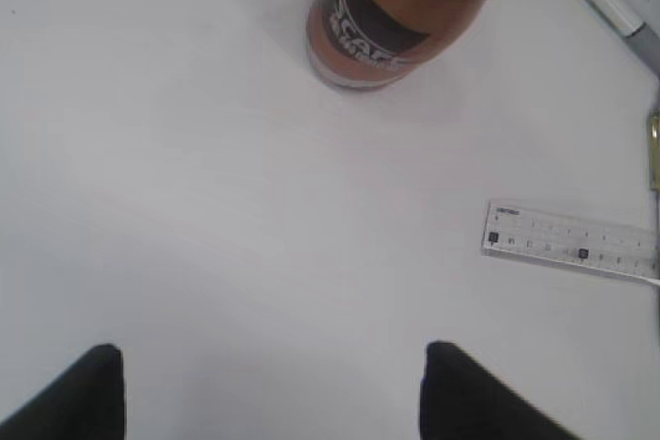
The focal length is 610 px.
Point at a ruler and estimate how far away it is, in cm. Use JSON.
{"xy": [567, 241], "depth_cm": 33.3}
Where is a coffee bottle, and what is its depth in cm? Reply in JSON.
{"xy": [393, 18], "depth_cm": 22.5}
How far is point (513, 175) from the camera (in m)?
0.330
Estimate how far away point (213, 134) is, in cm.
30.2
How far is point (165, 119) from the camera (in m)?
0.299
